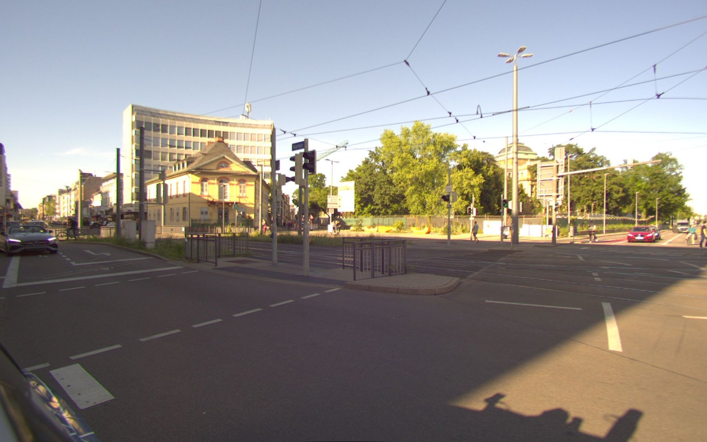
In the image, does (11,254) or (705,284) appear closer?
(705,284)

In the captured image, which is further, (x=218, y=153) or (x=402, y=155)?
(x=402, y=155)

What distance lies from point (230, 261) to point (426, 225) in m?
49.7

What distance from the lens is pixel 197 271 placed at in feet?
32.3

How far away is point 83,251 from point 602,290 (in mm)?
19486

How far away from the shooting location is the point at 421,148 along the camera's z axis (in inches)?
2869

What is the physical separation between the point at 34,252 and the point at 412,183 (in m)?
63.3

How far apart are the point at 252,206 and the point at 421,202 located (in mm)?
34637

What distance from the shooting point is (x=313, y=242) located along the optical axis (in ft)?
76.0

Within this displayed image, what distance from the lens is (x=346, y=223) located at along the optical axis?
7211 cm

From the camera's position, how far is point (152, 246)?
17.7 meters

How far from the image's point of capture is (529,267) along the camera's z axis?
38.7 feet

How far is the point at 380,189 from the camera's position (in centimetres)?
7660

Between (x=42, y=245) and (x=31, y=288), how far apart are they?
42.5ft

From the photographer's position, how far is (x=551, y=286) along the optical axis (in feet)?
27.4

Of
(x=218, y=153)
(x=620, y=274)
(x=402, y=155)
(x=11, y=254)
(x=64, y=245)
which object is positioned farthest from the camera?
(x=402, y=155)

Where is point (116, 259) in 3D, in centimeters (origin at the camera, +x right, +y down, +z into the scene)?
(-826, 138, 1309)

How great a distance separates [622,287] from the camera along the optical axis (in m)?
8.33

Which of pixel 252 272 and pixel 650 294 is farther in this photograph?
pixel 252 272

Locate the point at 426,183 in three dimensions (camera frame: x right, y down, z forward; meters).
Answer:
(15.74, -7.03, 73.73)

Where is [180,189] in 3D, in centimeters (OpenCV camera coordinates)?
(-2669, -462, 5847)

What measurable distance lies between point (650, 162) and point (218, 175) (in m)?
51.6

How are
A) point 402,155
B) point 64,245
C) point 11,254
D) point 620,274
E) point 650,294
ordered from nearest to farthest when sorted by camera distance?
point 650,294, point 620,274, point 11,254, point 64,245, point 402,155
